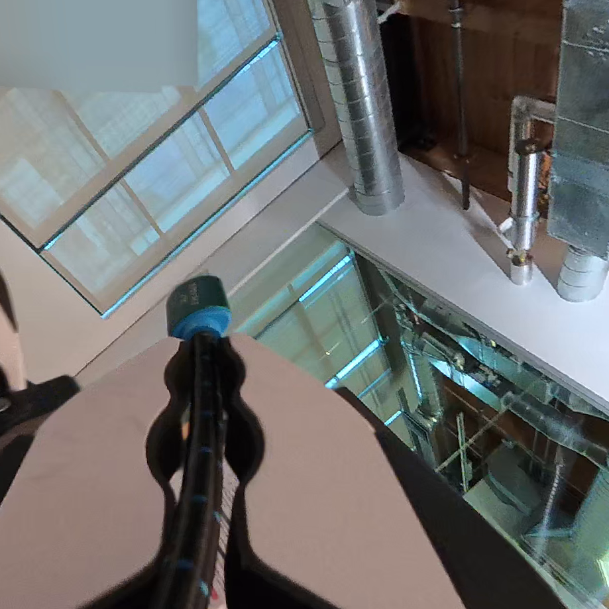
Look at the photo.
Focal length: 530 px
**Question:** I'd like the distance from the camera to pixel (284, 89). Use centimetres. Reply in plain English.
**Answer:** The estimated depth of pixel (284, 89) from the camera is 387.5 centimetres.

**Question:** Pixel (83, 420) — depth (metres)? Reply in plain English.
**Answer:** In this image, the depth of pixel (83, 420) is roughly 0.091 metres.

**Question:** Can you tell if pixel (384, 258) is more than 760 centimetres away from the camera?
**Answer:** No

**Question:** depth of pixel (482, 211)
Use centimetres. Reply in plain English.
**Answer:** Pixel (482, 211) appears at a camera distance of 373.4 centimetres.

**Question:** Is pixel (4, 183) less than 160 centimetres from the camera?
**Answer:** No

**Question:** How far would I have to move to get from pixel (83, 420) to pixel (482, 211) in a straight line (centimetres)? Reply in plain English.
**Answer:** Pixel (482, 211) lies at a distance from pixel (83, 420) of about 385.0 centimetres.

